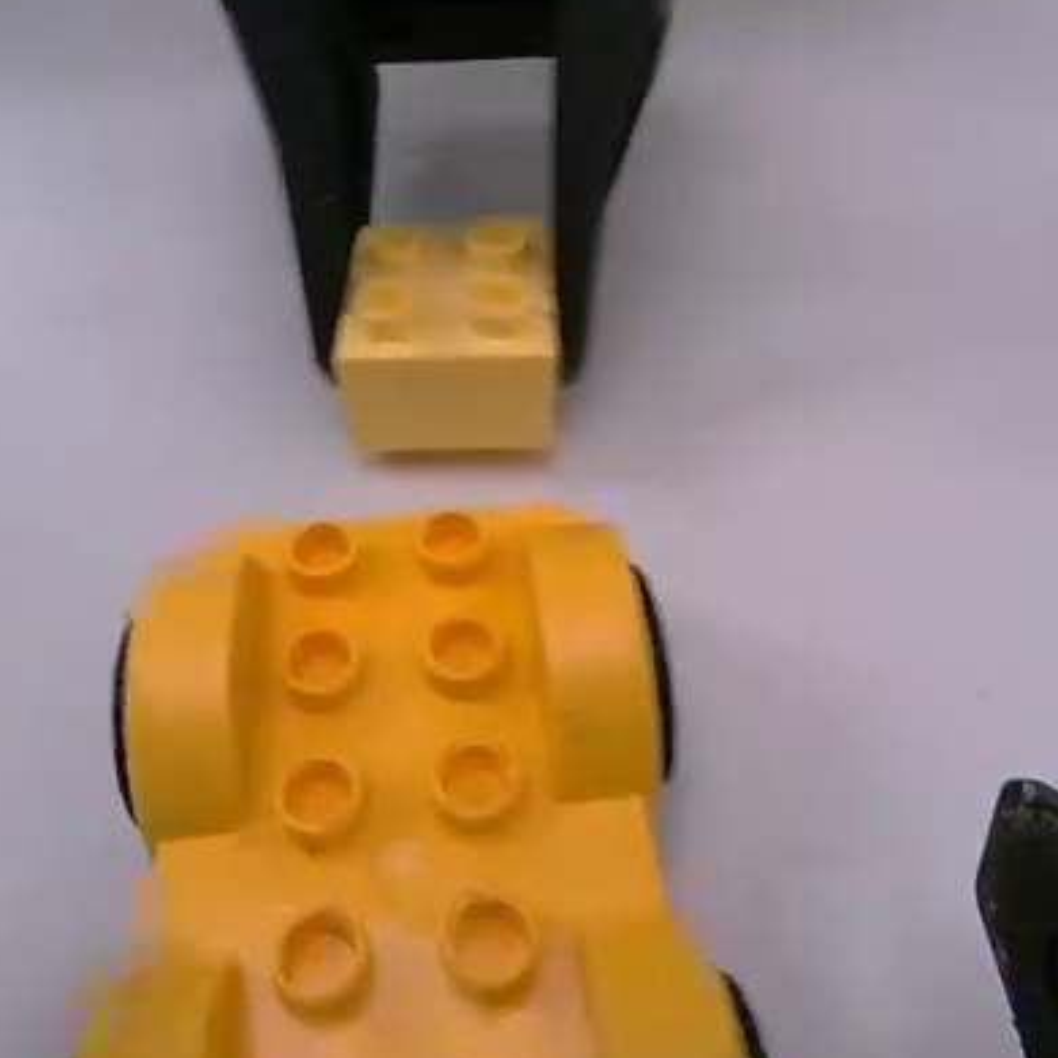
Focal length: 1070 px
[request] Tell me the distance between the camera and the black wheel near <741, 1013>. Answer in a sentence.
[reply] I'd say 92 mm.
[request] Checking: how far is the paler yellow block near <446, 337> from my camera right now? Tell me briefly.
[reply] 157 mm.
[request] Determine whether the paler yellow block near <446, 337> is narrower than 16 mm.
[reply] No
